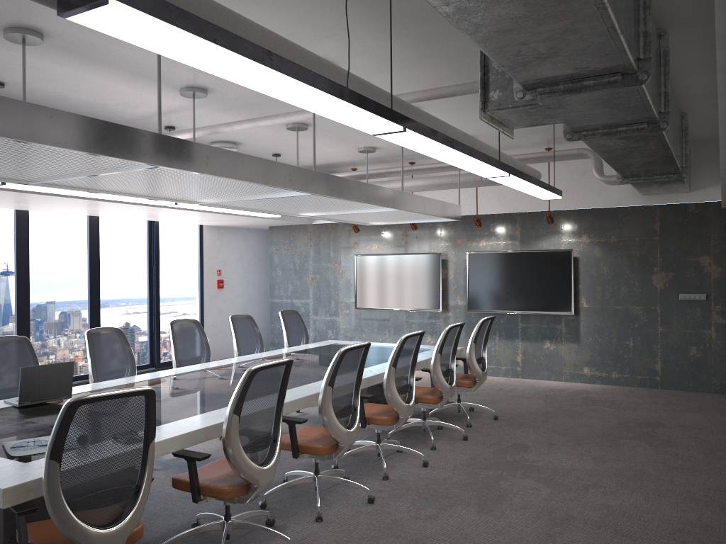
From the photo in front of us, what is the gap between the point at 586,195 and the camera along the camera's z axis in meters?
9.10

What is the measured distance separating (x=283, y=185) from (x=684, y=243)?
6183 millimetres

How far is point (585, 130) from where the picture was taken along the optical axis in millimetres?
4579

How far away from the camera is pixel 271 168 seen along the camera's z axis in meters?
4.64

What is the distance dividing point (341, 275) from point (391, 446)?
6010mm

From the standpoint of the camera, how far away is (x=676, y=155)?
5.84 m

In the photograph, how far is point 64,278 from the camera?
932cm

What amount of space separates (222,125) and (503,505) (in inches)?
175

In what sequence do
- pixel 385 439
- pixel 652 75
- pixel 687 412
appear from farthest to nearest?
pixel 687 412 > pixel 385 439 > pixel 652 75

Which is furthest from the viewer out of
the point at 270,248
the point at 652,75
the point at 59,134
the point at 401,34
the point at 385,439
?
the point at 270,248

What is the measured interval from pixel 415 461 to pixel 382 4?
145 inches

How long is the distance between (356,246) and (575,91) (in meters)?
7.73

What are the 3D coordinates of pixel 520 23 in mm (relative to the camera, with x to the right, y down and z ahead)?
(647, -1026, 2589)

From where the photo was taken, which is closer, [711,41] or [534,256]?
[711,41]

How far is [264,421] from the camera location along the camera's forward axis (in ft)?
12.4

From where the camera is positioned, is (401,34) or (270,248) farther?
(270,248)

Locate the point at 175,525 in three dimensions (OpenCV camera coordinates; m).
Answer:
(-1.23, 1.67, 4.14)

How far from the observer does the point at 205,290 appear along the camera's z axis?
38.5 ft

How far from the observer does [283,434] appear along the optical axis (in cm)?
642

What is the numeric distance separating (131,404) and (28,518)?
1224 mm

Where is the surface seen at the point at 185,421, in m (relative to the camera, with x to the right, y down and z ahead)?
(-1.09, 0.92, 3.86)

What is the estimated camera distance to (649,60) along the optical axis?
3.23 m

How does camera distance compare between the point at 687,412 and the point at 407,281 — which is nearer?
the point at 687,412
